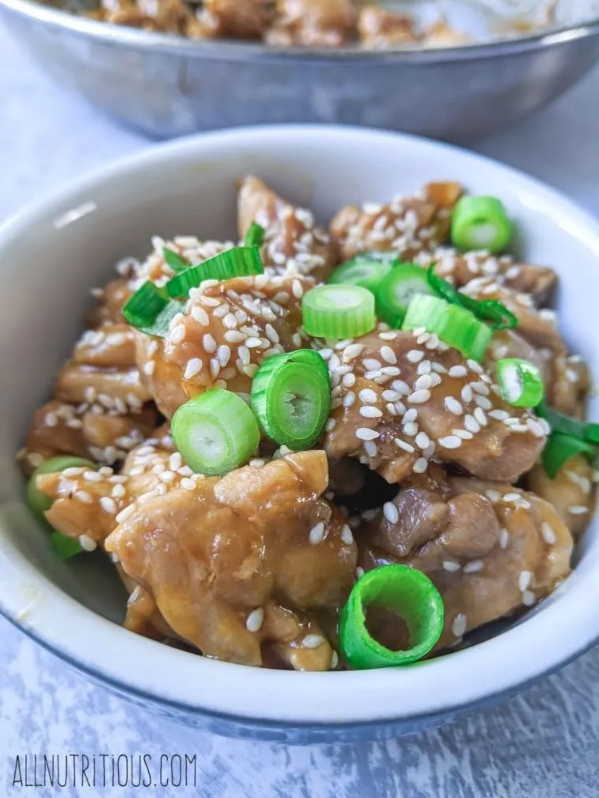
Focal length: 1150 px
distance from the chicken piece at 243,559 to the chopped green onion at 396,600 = 2.5cm.
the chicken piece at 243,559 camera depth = 17.5cm.
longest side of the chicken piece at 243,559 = 4.7cm.
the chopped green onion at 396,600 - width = 1.5cm.
